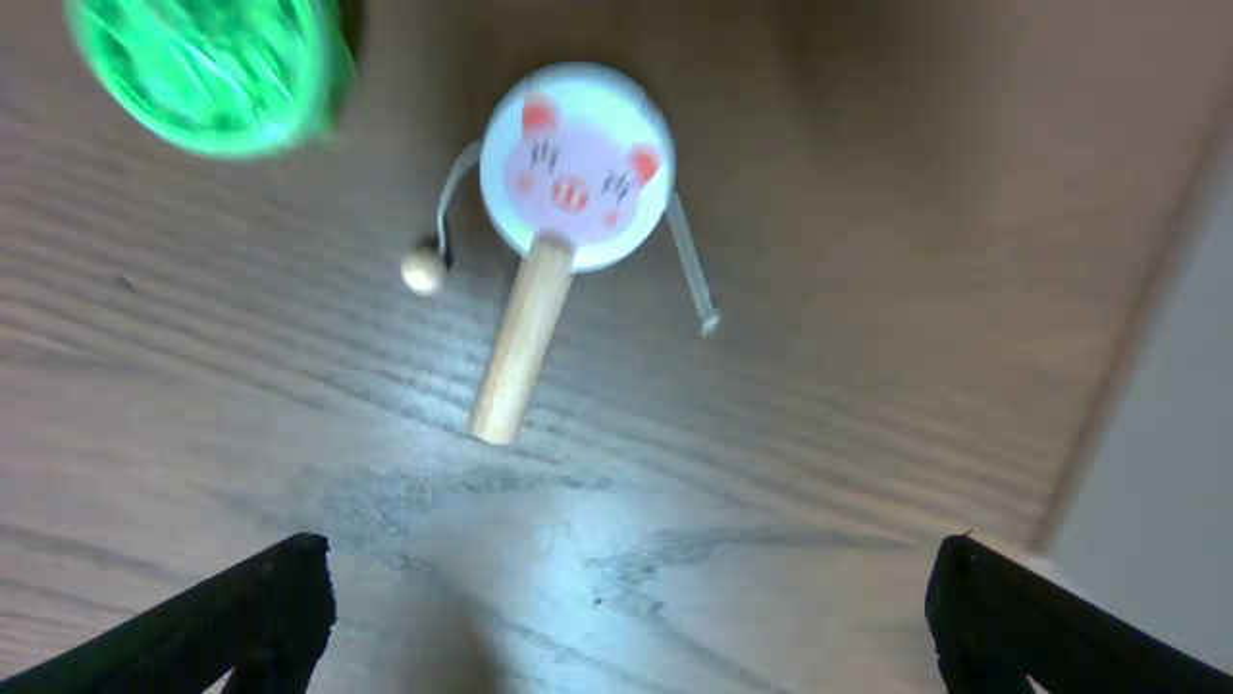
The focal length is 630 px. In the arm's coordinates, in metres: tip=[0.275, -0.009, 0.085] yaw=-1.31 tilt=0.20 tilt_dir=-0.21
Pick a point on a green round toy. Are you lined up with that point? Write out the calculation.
Green round toy: at (224, 70)
Where the gripper would land: (588, 370)
Error right in the picture ~ -0.081 m
Error up in the picture ~ 0.080 m
Picture right, in the arm's axes = (cos(yaw), sin(yaw)) = (cos(-1.31), sin(-1.31)) = (0.258, -0.966)
Picture up, in the arm's axes = (-sin(yaw), cos(yaw)) = (0.966, 0.258)
Move = error right * picture right + error up * picture up = -0.081 * (0.258, -0.966) + 0.080 * (0.966, 0.258) = (0.056, 0.099) m
Goal = tip + move = (0.275, -0.009) + (0.056, 0.099) = (0.331, 0.090) m
Distance to move = sqrt(0.056**2 + 0.099**2) = 0.114 m
Lined up (within 0.02 m)? 0.114 >= 0.02, so no
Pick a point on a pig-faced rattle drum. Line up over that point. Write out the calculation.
Pig-faced rattle drum: at (575, 157)
Where the gripper would land: (588, 370)
Error right in the picture ~ -0.003 m
Error up in the picture ~ 0.062 m
Picture right, in the arm's axes = (cos(yaw), sin(yaw)) = (cos(-1.31), sin(-1.31)) = (0.258, -0.966)
Picture up, in the arm's axes = (-sin(yaw), cos(yaw)) = (0.966, 0.258)
Move = error right * picture right + error up * picture up = -0.003 * (0.258, -0.966) + 0.062 * (0.966, 0.258) = (0.059, 0.019) m
Goal = tip + move = (0.275, -0.009) + (0.059, 0.019) = (0.334, 0.010) m
Distance to move = sqrt(0.059**2 + 0.019**2) = 0.062 m
Lined up already (within 0.02 m)? 0.062 >= 0.02, so no
